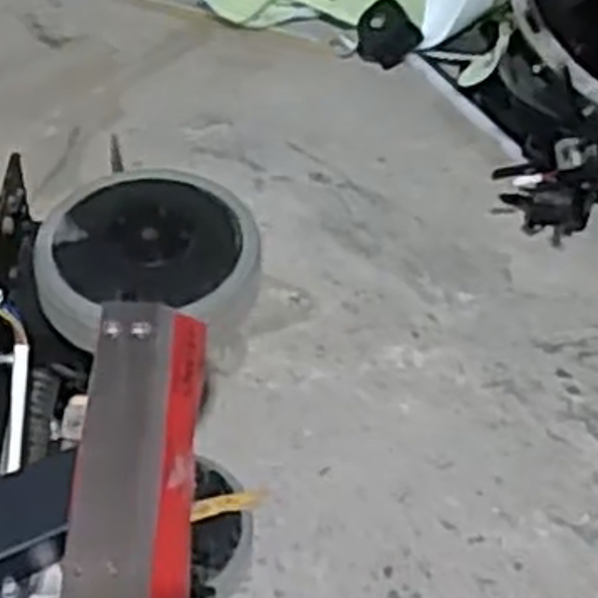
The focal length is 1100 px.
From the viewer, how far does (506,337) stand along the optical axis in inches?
46.63

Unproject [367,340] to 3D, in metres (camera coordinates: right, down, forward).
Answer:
(0.072, 0.043, 1.181)

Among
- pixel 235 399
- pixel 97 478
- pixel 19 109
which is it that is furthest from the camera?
pixel 19 109

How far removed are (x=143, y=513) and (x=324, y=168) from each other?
844mm

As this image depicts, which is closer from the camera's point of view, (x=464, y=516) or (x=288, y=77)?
(x=464, y=516)

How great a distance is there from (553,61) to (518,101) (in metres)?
0.104

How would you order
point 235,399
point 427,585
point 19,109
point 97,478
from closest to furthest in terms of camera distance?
point 97,478 → point 427,585 → point 235,399 → point 19,109

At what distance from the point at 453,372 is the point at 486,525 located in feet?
0.553

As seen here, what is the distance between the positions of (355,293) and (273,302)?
92 millimetres

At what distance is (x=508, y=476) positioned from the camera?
1.090 meters

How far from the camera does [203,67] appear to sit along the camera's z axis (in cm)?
146.8

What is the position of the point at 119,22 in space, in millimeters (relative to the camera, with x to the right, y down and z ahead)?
(-255, -393, 1525)

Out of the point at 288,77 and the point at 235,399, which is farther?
the point at 288,77

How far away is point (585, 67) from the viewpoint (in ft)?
4.097

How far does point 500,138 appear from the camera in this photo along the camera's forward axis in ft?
4.544

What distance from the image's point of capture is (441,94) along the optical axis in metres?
1.438

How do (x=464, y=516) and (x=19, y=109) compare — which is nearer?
(x=464, y=516)

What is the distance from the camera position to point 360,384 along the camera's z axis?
1.144 metres

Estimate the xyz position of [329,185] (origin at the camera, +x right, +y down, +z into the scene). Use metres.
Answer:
(0.036, -0.137, 1.320)

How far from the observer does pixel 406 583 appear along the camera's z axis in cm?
101.1

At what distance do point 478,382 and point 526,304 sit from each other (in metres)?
0.116

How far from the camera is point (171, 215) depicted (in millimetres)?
711

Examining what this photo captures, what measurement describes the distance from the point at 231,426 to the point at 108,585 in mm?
576
